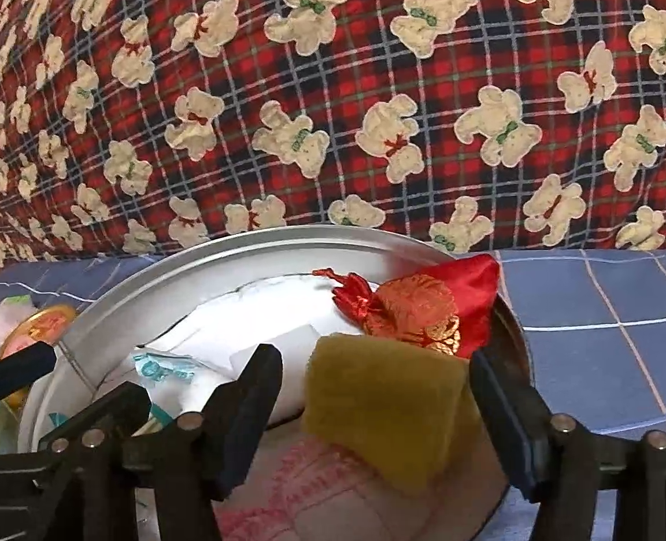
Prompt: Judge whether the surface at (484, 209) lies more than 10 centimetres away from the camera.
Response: yes

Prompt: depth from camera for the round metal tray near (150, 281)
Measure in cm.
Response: 24.9

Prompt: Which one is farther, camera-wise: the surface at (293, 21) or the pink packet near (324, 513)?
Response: surface at (293, 21)

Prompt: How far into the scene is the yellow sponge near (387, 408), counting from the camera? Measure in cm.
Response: 11.2

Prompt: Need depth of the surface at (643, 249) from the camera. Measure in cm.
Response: 27.3

